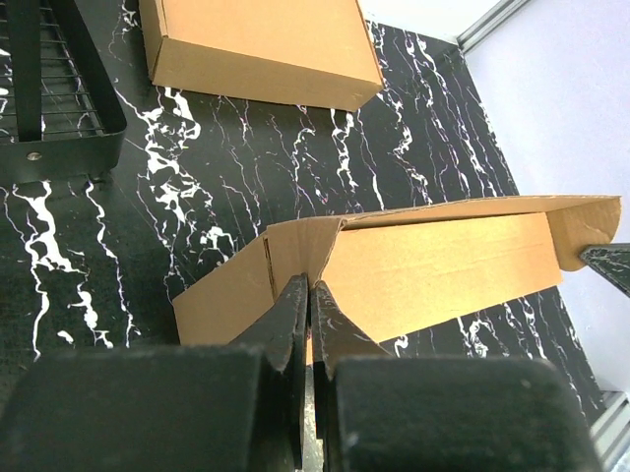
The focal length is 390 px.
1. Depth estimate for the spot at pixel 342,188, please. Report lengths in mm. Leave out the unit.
462
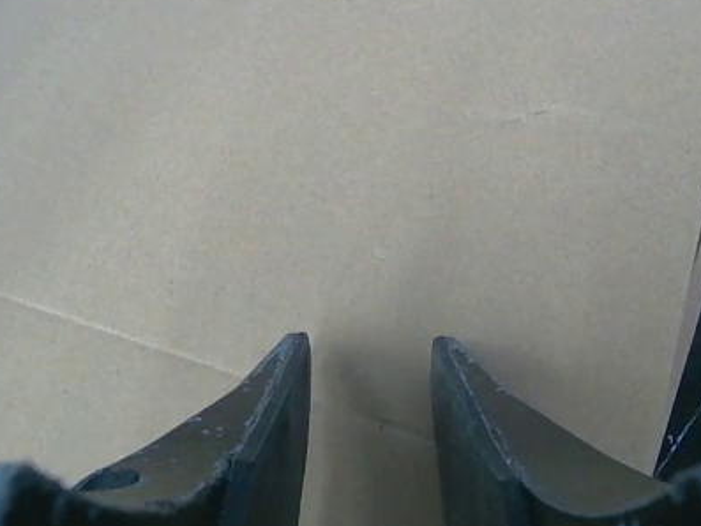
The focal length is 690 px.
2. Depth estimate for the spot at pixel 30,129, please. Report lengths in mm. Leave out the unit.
215
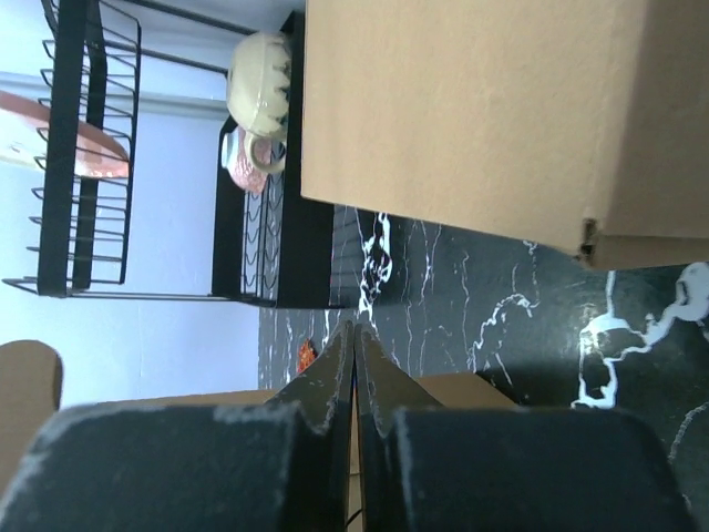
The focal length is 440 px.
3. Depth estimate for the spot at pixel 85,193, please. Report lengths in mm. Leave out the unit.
467
